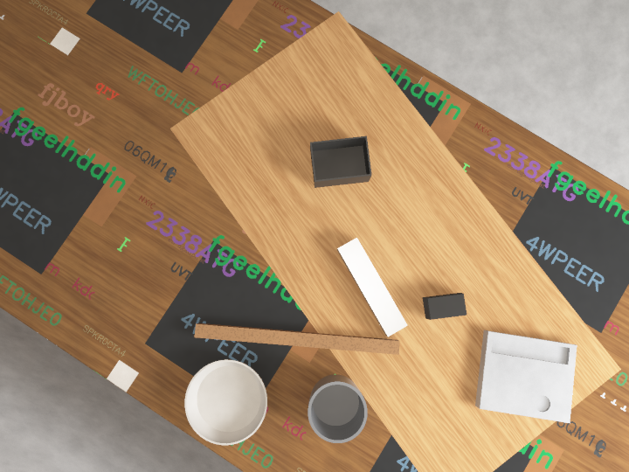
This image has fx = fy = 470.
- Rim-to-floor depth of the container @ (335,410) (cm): 5.3
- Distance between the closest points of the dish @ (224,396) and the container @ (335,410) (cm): 5.4
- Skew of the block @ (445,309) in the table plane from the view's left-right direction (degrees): 7
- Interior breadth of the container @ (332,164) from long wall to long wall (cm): 5.0
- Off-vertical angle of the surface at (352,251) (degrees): 90
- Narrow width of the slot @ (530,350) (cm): 2.2
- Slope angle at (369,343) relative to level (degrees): 1
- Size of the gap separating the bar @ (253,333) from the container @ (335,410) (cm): 3.4
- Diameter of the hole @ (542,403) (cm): 2.1
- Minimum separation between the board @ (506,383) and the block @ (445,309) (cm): 3.7
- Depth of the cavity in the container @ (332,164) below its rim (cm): 3.6
